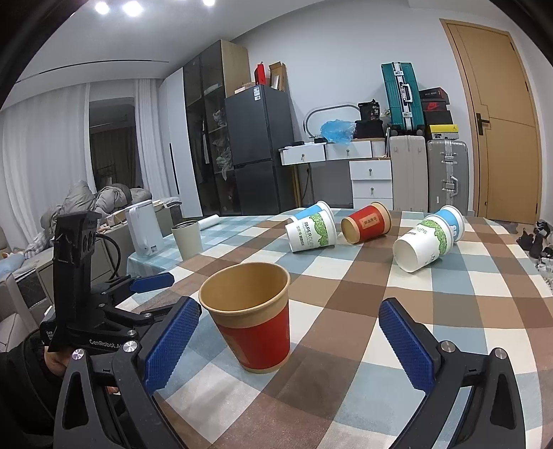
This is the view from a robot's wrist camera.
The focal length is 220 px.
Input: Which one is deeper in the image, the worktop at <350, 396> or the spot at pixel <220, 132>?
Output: spot at pixel <220, 132>
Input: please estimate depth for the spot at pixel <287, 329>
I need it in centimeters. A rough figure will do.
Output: 17
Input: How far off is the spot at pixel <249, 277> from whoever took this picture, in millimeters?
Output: 208
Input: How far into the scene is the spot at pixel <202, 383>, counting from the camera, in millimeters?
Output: 160
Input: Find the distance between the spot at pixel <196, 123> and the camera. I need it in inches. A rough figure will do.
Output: 124
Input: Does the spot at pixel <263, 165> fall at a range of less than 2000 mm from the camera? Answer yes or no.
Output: No
